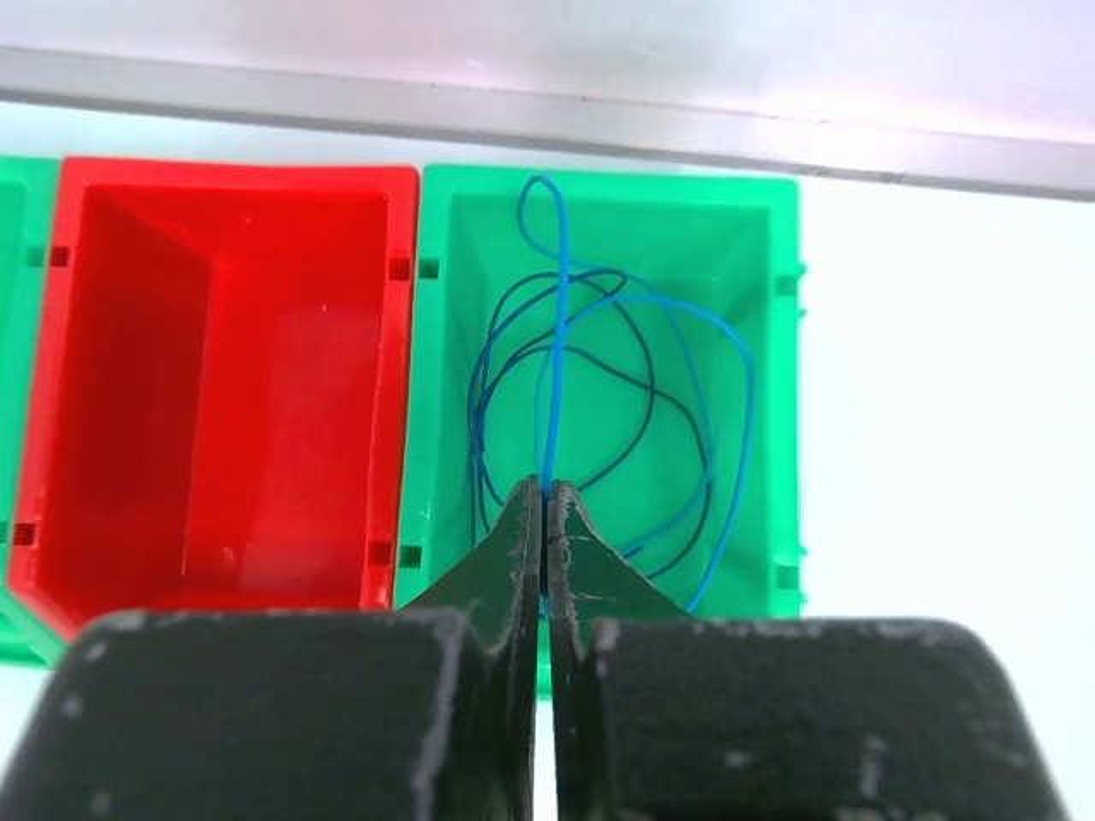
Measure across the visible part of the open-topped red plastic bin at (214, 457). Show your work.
Real size: about 12.0 cm
Edges: (33, 391), (403, 412)
Size in pixels = sqrt((403 - 33)^2 + (412 - 391)^2) = 371 px
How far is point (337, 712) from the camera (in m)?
0.032
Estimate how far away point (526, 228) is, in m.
0.233
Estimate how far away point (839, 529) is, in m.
0.276
